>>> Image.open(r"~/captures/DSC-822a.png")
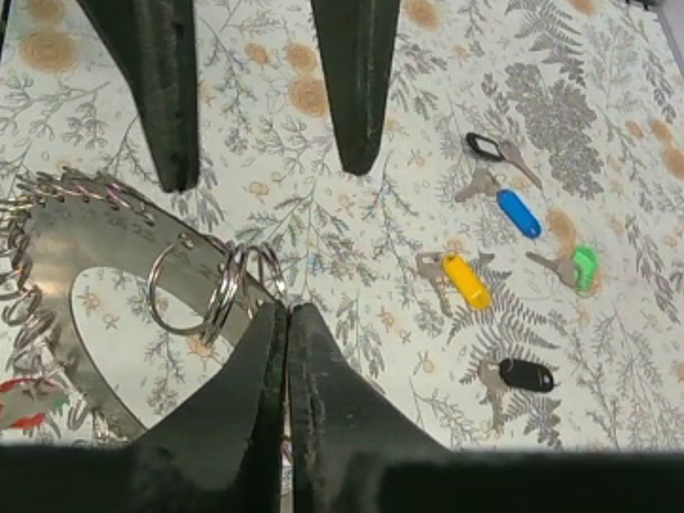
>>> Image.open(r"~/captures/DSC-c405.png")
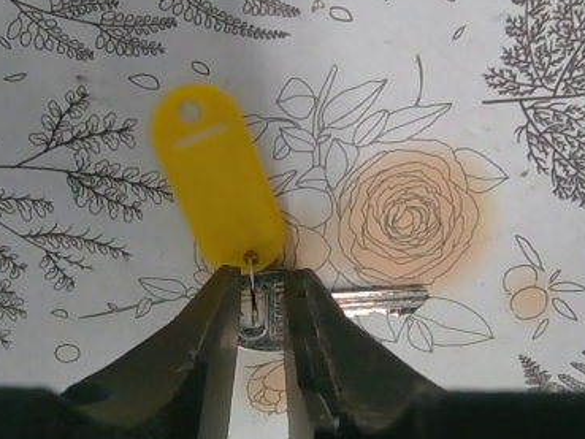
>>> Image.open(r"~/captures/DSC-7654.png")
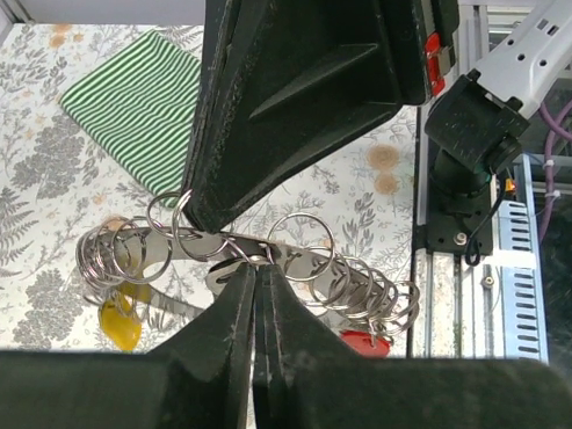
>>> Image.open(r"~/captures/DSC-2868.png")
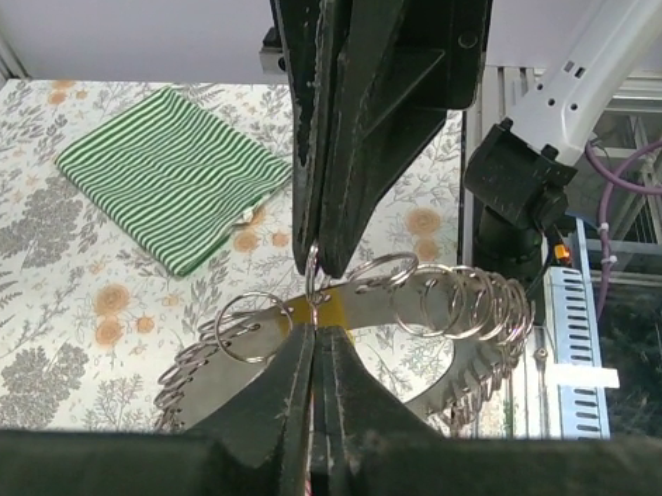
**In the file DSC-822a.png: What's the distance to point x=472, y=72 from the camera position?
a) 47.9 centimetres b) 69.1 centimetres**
b

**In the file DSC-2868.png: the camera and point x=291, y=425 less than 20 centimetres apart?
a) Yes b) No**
a

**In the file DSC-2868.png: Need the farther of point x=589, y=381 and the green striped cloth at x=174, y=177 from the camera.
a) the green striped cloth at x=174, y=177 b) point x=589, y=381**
a

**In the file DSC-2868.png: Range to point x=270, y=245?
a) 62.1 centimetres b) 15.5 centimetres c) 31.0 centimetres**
a

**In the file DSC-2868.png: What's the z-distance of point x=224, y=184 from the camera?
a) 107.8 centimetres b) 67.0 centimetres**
b

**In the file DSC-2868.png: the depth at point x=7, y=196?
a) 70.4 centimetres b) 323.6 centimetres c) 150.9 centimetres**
a

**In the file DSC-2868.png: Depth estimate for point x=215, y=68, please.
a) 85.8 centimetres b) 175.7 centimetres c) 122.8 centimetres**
a

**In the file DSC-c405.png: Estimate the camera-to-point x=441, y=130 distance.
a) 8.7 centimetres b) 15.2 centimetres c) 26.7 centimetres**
b

